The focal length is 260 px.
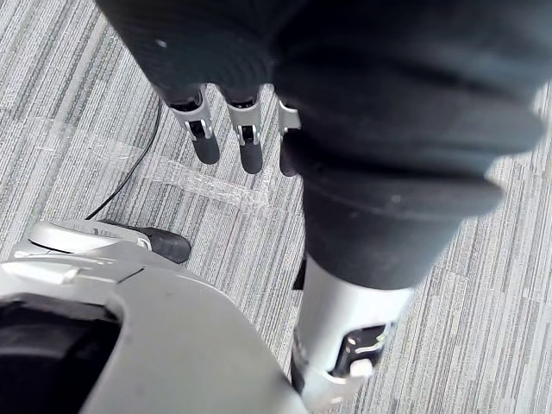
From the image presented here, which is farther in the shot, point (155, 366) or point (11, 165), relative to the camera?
point (11, 165)

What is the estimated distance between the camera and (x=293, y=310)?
0.645m

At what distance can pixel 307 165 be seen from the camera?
0.172 ft

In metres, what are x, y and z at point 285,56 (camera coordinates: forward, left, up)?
(0.054, -0.001, 0.033)

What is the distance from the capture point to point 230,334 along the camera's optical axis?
87 mm

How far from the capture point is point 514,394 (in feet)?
3.382

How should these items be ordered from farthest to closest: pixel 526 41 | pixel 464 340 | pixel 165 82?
pixel 464 340 > pixel 165 82 > pixel 526 41

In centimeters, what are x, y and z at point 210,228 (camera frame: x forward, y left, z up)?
(57.5, 16.2, -3.2)

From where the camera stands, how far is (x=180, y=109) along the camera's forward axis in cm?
13.6

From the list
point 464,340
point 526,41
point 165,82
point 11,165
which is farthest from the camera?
point 464,340

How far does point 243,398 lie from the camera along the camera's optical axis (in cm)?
6.0

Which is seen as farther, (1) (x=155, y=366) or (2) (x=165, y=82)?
(2) (x=165, y=82)

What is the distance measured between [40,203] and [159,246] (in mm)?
230

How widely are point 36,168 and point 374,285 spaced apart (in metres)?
0.648

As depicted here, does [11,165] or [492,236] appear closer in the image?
[11,165]

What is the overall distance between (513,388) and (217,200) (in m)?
1.359

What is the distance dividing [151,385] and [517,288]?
54.02 inches

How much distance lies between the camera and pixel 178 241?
0.529 meters

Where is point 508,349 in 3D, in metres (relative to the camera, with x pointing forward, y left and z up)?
(1.003, -0.866, -0.521)

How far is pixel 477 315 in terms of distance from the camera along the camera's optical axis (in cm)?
91.6

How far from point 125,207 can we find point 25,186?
0.169 metres

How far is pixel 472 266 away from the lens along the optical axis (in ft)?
2.951
